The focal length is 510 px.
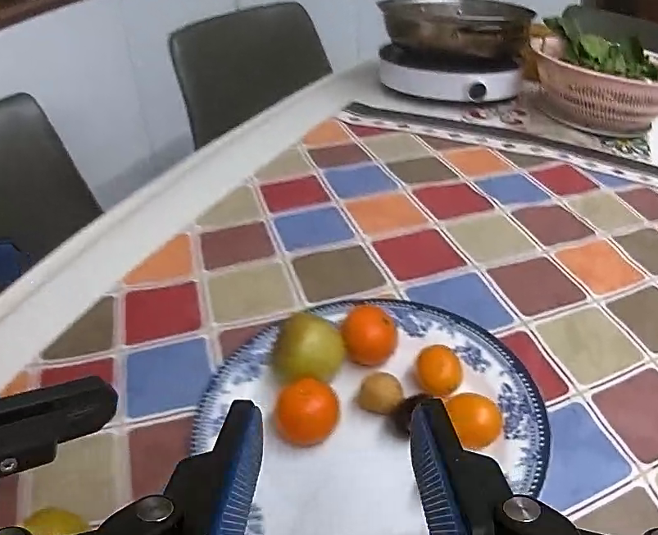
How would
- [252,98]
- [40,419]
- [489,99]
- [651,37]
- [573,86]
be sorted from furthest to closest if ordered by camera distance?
[651,37] > [252,98] > [489,99] > [573,86] > [40,419]

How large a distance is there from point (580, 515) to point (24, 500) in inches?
13.51

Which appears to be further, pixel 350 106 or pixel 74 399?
pixel 350 106

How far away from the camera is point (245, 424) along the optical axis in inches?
4.34

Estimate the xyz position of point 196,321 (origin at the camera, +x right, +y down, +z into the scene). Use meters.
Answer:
(-0.106, 0.042, 0.391)

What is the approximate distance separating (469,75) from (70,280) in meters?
0.59

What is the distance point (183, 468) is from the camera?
0.09 m

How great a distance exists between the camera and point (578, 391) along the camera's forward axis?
0.31 meters

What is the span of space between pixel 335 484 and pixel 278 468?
0.04 m

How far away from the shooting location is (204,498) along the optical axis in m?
0.08

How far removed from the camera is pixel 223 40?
2.832ft

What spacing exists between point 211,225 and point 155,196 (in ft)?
0.37

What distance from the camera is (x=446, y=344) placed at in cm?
34.2

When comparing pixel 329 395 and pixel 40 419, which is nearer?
pixel 40 419

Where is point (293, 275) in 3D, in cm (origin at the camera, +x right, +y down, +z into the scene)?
(-3.0, 0.7, 43.1)

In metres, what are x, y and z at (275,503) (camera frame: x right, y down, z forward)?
(-0.030, 0.131, 0.259)

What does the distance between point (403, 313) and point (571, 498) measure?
178mm

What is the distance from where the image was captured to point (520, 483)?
0.25 metres

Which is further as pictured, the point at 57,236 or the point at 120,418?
the point at 57,236

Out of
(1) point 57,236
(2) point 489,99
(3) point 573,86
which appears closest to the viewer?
(3) point 573,86

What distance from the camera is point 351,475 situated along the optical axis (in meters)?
0.27

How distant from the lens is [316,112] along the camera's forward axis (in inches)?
29.49

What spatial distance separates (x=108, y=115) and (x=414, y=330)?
3.159 feet
